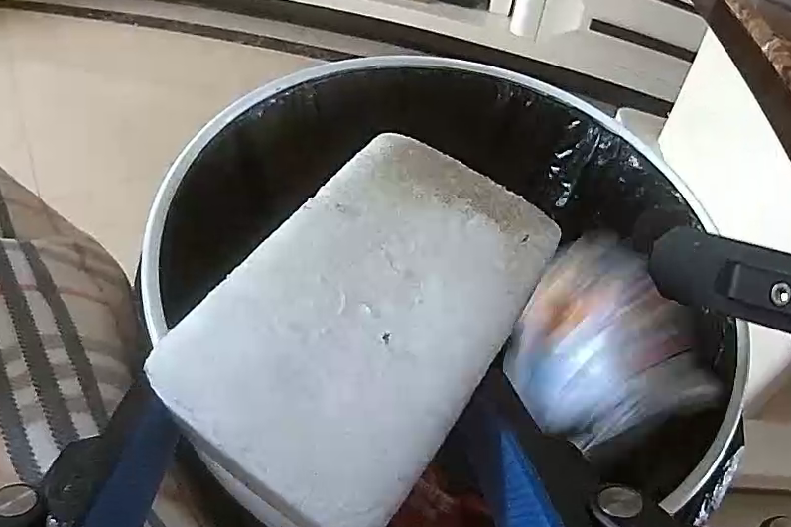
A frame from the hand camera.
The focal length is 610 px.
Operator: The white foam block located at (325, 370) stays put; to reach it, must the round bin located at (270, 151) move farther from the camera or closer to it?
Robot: closer
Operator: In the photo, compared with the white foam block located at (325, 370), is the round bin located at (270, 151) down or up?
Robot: up
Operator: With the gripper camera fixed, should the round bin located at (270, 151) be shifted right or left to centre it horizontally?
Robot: right
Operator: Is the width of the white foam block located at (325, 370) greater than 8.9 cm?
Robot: No
